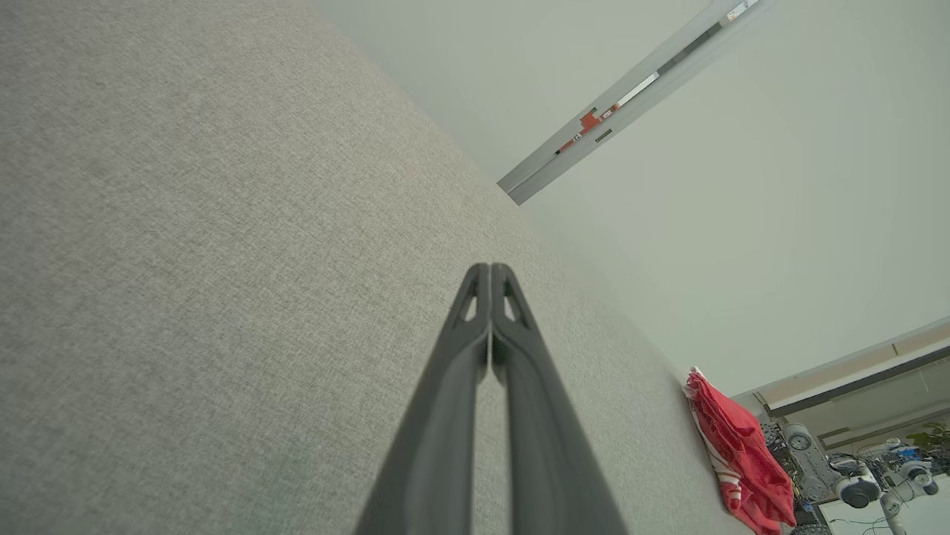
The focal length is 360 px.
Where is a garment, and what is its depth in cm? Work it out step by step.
Position in the image: (753, 478)
Edges: (711, 464), (763, 435)
Apparent size = √((763 − 711)² + (464 − 435)²) = 60 px
True size ≈ 8.2 cm
Depth = focal length × true size / apparent size = 360 × 8.2 / 60 = 49.2 cm
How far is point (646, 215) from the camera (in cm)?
80.7
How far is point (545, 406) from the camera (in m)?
0.06
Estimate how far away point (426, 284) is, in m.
0.26
